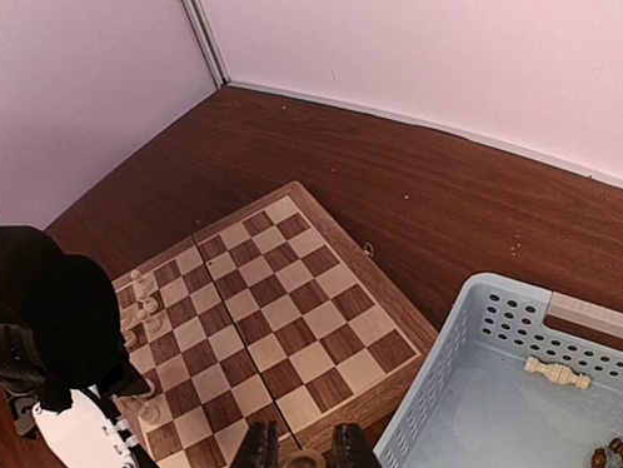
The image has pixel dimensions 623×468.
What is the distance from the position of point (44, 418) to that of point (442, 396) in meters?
0.292

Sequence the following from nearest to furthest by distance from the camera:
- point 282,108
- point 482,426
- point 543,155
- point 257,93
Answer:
point 482,426 < point 543,155 < point 282,108 < point 257,93

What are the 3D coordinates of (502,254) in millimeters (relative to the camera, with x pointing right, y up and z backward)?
(194, -22, -402)

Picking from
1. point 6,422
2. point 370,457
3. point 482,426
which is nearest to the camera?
point 370,457

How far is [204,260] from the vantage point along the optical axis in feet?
1.497

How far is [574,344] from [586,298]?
0.300 feet

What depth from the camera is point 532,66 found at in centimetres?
42.9

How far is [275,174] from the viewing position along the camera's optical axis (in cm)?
57.3

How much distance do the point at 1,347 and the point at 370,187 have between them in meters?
0.438

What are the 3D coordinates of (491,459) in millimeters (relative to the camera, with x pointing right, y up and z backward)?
(138, -173, -275)

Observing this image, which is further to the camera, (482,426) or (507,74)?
(507,74)

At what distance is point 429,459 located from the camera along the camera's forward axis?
0.945ft

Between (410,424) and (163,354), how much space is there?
9.49 inches

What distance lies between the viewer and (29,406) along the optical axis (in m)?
0.222

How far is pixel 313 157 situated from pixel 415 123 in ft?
0.518

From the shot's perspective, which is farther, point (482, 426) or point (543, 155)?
point (543, 155)

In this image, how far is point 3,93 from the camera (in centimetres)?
53.5

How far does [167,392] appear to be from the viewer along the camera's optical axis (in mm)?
354

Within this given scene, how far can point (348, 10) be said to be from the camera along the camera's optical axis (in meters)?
0.548

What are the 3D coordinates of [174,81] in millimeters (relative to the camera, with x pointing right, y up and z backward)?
(-276, 306, -790)

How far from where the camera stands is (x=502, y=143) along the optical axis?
0.516 metres

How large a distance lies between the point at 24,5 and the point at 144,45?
0.252 metres

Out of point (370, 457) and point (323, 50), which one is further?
point (323, 50)
